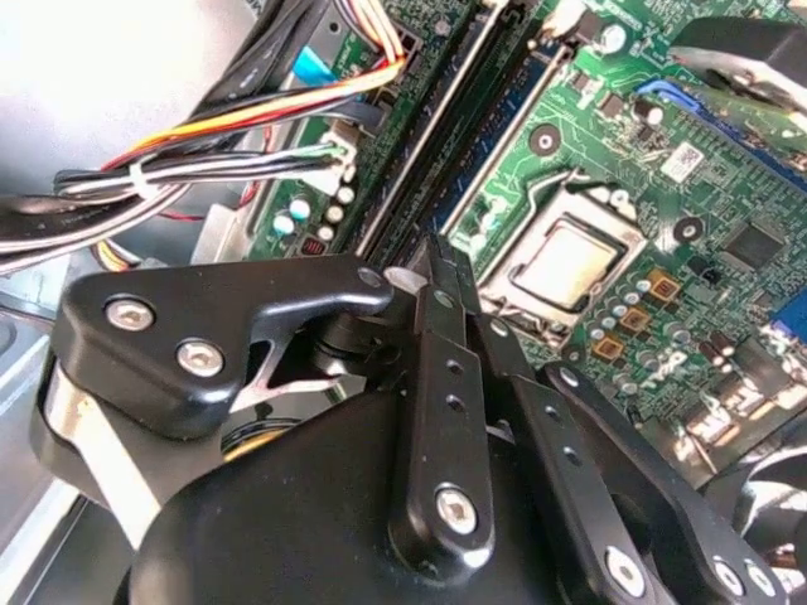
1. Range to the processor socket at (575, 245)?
About 203 mm
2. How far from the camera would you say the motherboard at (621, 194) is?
About 194 mm
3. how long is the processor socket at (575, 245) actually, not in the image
About 70 mm
